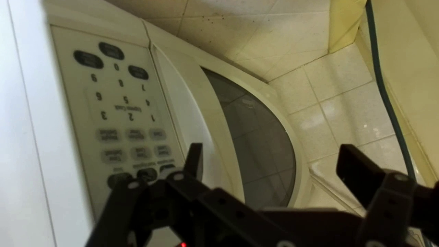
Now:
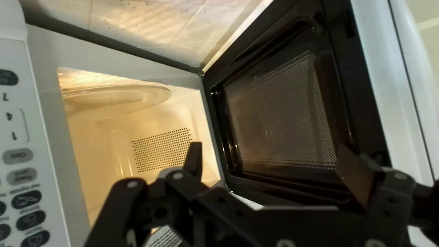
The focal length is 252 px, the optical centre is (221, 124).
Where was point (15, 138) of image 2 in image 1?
[153, 120]
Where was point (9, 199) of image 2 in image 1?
[157, 168]
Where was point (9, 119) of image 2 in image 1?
[147, 105]
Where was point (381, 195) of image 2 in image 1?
on the gripper
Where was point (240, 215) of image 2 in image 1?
on the gripper
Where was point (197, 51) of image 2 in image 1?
[256, 66]
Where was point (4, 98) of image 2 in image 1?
[143, 88]
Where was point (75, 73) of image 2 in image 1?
hidden
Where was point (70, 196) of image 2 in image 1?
hidden
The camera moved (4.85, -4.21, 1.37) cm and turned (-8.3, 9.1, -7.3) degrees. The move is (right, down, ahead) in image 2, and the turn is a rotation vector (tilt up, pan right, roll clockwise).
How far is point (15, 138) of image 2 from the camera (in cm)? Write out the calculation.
Same point in image 1: (153, 120)
Lens distortion: small
With the camera's turn undone = (153, 120) rotated by (8.3, -9.1, 7.3) degrees = (110, 70)
Parallax in x = 110 - 15 = 95 px
Pixels from centre = 110 - 221 = -111 px
Depth = (focal length × move right - pixels from centre × move ahead) / parallax = (252 × 4.85 - (-111) × 1.37) / 95 = (1222.2 - (-152.07)) / 95 = 1374.27 / 95 = 14.5 cm
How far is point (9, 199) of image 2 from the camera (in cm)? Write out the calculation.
Same point in image 1: (157, 168)
Lens distortion: small
With the camera's turn undone = (157, 168) rotated by (8.3, -9.1, 7.3) degrees = (110, 121)
Parallax in x = 110 - 9 = 101 px
Pixels from centre = 110 - 221 = -111 px
Depth = (focal length × move right - pixels from centre × move ahead) / parallax = (252 × 4.85 - (-111) × 1.37) / 101 = (1222.2 - (-152.07)) / 101 = 1374.27 / 101 = 13.6 cm
